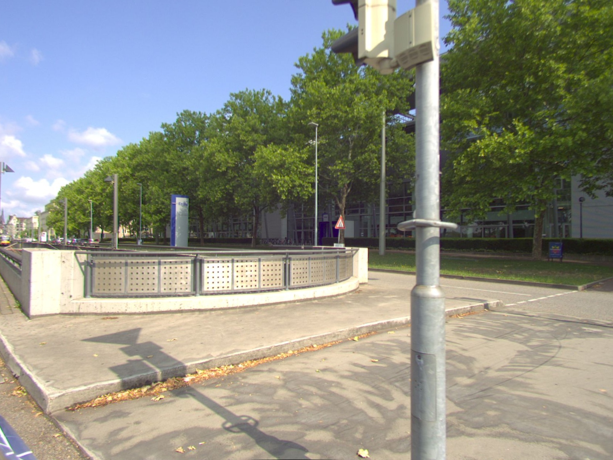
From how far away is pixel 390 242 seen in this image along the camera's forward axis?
124 feet

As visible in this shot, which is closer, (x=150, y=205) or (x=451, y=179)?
(x=451, y=179)

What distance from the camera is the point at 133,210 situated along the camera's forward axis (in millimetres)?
56161

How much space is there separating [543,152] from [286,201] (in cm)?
1919

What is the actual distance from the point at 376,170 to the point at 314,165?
22.8 feet

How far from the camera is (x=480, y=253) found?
30.4 m

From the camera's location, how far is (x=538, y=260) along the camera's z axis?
25.3 m

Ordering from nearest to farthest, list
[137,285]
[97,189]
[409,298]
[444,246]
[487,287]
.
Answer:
[137,285] < [409,298] < [487,287] < [444,246] < [97,189]

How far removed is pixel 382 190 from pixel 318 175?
41.8 feet

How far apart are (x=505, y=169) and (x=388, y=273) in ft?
49.7

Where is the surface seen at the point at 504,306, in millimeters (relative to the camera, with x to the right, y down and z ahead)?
(4481, 1673, 8785)

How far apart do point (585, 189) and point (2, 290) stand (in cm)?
2237

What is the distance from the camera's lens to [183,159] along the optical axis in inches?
1755

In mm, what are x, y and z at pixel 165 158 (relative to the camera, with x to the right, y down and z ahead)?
(-18907, -9303, 50636)

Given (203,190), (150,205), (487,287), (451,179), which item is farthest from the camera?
(150,205)

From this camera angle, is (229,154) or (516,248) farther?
(229,154)

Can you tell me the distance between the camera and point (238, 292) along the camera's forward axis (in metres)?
5.56

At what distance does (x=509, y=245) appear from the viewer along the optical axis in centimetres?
2917

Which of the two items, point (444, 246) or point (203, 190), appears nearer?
point (444, 246)

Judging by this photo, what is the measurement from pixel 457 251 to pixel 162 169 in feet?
144

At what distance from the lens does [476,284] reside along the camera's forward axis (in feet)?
50.1

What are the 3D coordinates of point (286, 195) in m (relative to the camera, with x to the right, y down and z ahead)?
(-1.51, -2.52, 28.57)

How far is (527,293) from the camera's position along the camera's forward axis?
12533mm
